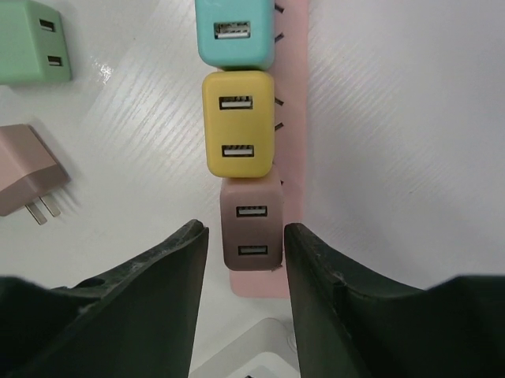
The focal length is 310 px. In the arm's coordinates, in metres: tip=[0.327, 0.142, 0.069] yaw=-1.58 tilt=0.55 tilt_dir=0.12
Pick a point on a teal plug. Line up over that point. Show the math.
Teal plug: at (236, 31)
Going straight down, the gripper lands at: (245, 225)
Offset right in the image ≈ -0.002 m
Offset up in the image ≈ 0.082 m
Image right, in the arm's axes = (cos(yaw), sin(yaw)) = (cos(-1.58), sin(-1.58)) = (-0.009, -1.000)
Image up, in the arm's axes = (-sin(yaw), cos(yaw)) = (1.000, -0.009)
Move = offset right × image right + offset up × image up = -0.002 × (-0.009, -1.000) + 0.082 × (1.000, -0.009) = (0.082, 0.001) m
Target = tip + move = (0.327, 0.142) + (0.082, 0.001) = (0.409, 0.143) m
Distance to move = √(0.082² + 0.001²) = 0.082 m
Lined up before the move (within 0.02 m)? 0.082 ≥ 0.02, so no
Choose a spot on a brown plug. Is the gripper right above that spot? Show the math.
Brown plug: at (250, 225)
Going straight down, the gripper lands at: (245, 225)
Offset right in the image ≈ 0.004 m
Offset up in the image ≈ 0.009 m
Image right, in the arm's axes = (cos(yaw), sin(yaw)) = (cos(-1.58), sin(-1.58)) = (-0.009, -1.000)
Image up, in the arm's axes = (-sin(yaw), cos(yaw)) = (1.000, -0.009)
Move = offset right × image right + offset up × image up = 0.004 × (-0.009, -1.000) + 0.009 × (1.000, -0.009) = (0.009, -0.004) m
Target = tip + move = (0.327, 0.142) + (0.009, -0.004) = (0.336, 0.138) m
Distance to move = √(0.009² + (-0.004)²) = 0.010 m
Lined up (within 0.02 m)? 0.010 < 0.02, so yes
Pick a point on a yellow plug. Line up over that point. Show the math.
Yellow plug: at (239, 123)
Going straight down, the gripper lands at: (245, 225)
Offset right in the image ≈ 0.000 m
Offset up in the image ≈ 0.051 m
Image right, in the arm's axes = (cos(yaw), sin(yaw)) = (cos(-1.58), sin(-1.58)) = (-0.009, -1.000)
Image up, in the arm's axes = (-sin(yaw), cos(yaw)) = (1.000, -0.009)
Move = offset right × image right + offset up × image up = 0.000 × (-0.009, -1.000) + 0.051 × (1.000, -0.009) = (0.051, 0.000) m
Target = tip + move = (0.327, 0.142) + (0.051, 0.000) = (0.378, 0.142) m
Distance to move = √(0.051² + 0.000²) = 0.051 m
Lined up before the move (within 0.02 m)? 0.051 ≥ 0.02, so no
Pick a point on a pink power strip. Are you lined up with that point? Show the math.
Pink power strip: at (293, 94)
Going straight down, the gripper lands at: (245, 225)
Offset right in the image ≈ 0.021 m
Offset up in the image ≈ 0.060 m
Image right, in the arm's axes = (cos(yaw), sin(yaw)) = (cos(-1.58), sin(-1.58)) = (-0.009, -1.000)
Image up, in the arm's axes = (-sin(yaw), cos(yaw)) = (1.000, -0.009)
Move = offset right × image right + offset up × image up = 0.021 × (-0.009, -1.000) + 0.060 × (1.000, -0.009) = (0.060, -0.022) m
Target = tip + move = (0.327, 0.142) + (0.060, -0.022) = (0.387, 0.120) m
Distance to move = √(0.060² + (-0.022)²) = 0.064 m
Lined up (within 0.02 m)? 0.064 ≥ 0.02, so no
